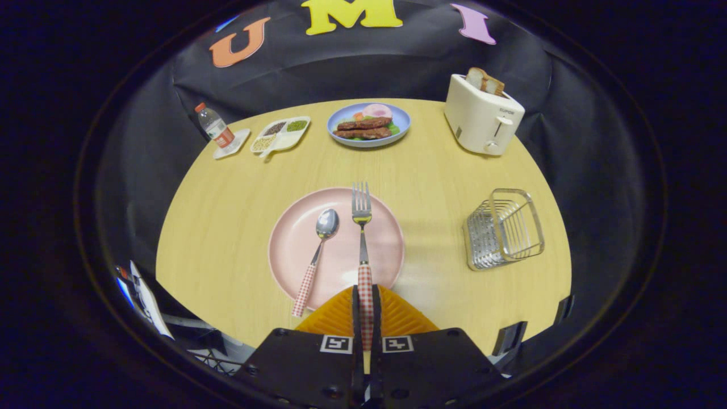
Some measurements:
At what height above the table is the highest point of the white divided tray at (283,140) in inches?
0.8 inches
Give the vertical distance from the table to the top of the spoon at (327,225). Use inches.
1.6 inches
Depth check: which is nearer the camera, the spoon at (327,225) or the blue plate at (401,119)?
The spoon
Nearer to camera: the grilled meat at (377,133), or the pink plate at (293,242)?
The pink plate
